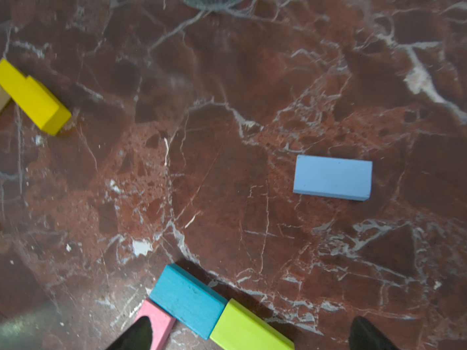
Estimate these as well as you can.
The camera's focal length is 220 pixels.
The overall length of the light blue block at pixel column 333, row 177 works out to 6 cm.
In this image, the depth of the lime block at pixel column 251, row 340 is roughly 17 cm.
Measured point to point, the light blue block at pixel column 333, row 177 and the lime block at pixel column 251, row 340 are 14 cm apart.
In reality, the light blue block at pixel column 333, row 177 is 3 cm wide.
